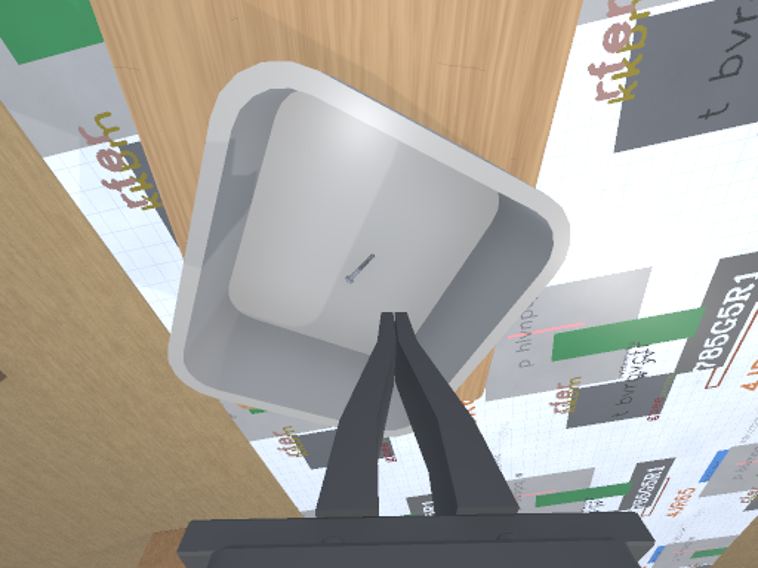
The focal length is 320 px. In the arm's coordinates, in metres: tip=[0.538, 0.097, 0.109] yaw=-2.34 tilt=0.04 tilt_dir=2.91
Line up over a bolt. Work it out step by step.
Bolt: pixel (359, 269)
Going straight down, the gripper lands at: (383, 253)
Offset right in the picture ≈ -0.016 m
Offset up in the picture ≈ -0.010 m
Picture right, in the arm's axes = (cos(yaw), sin(yaw)) = (cos(-2.34), sin(-2.34)) = (-0.696, -0.718)
Picture up, in the arm's axes = (-sin(yaw), cos(yaw)) = (0.718, -0.696)
Move = offset right × picture right + offset up × picture up = -0.016 × (-0.696, -0.718) + (-0.010) × (0.718, -0.696) = (0.004, 0.018) m
Target = tip + move = (0.538, 0.097) + (0.004, 0.018) = (0.542, 0.115) m
Distance to move = √(0.004² + 0.018²) = 0.018 m
Lined up to begin with (within 0.02 m)? 0.018 < 0.02, so yes
